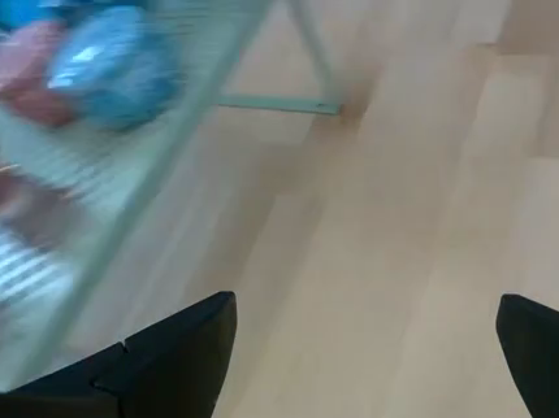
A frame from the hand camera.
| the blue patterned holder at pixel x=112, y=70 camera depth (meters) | 0.208 |
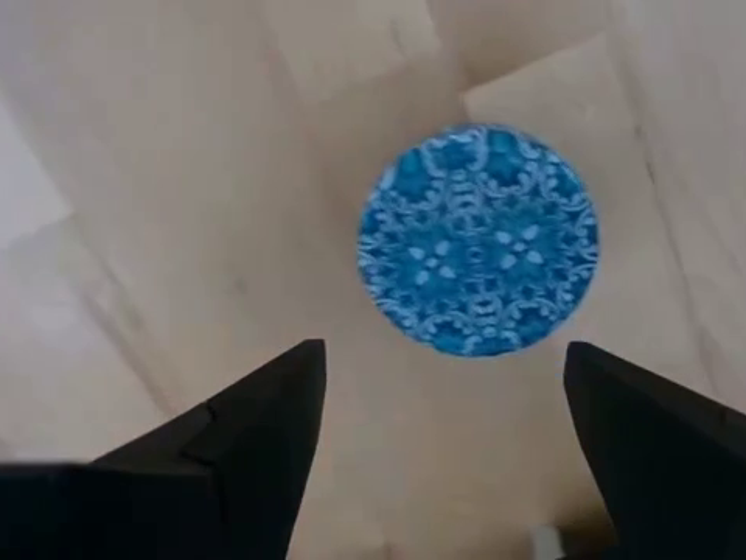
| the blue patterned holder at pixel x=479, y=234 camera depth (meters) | 0.129 |
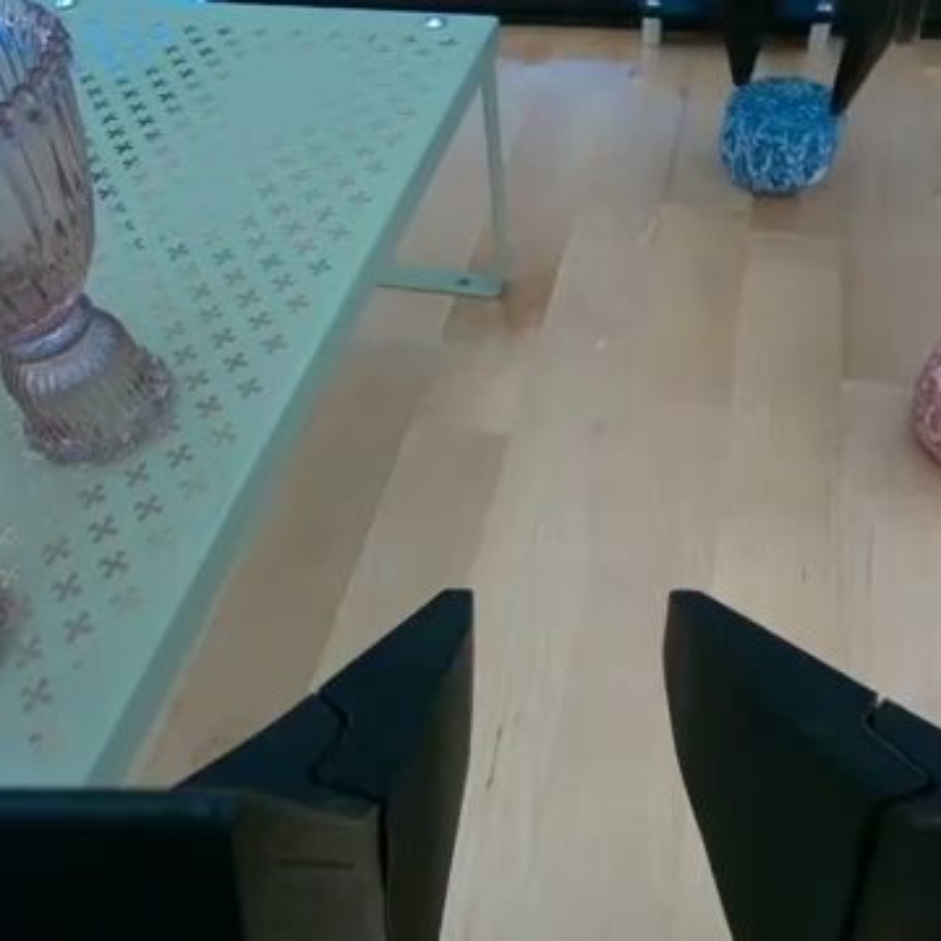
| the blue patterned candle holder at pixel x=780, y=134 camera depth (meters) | 0.440 |
